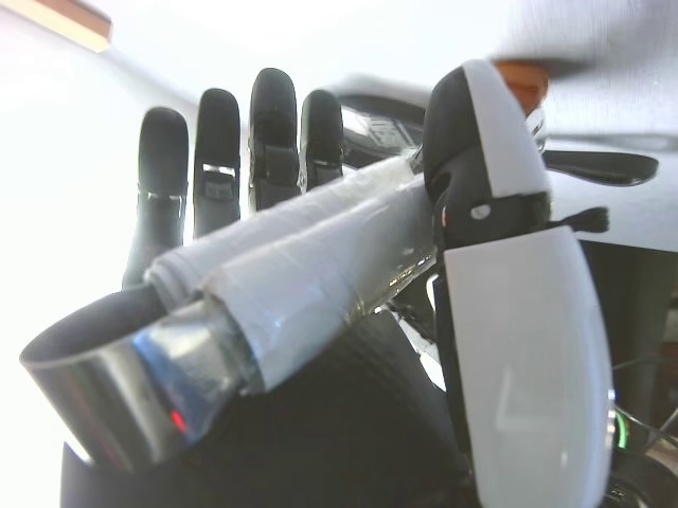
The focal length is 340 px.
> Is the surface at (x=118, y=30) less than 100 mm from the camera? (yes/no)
No
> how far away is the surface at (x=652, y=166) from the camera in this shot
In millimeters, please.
200
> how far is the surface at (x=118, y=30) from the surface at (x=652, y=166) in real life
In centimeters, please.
38.1
